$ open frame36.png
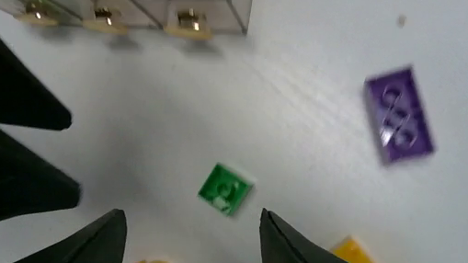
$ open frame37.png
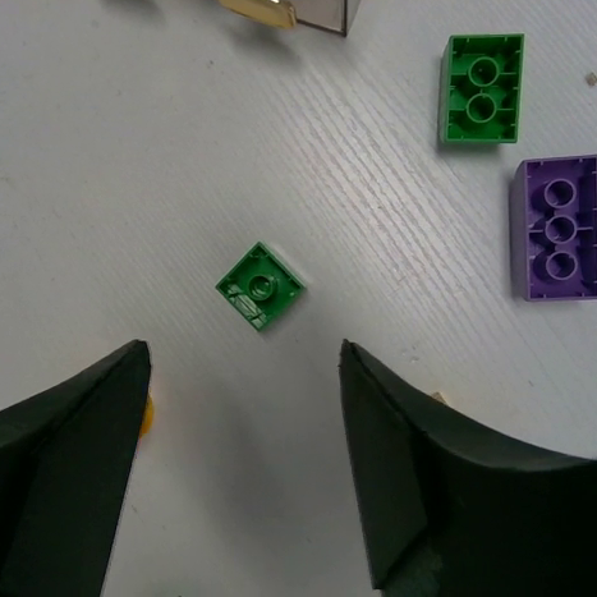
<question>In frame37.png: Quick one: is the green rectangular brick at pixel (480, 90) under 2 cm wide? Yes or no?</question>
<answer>No.</answer>
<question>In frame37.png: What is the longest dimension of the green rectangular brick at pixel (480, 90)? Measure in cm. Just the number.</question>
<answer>4.9</answer>
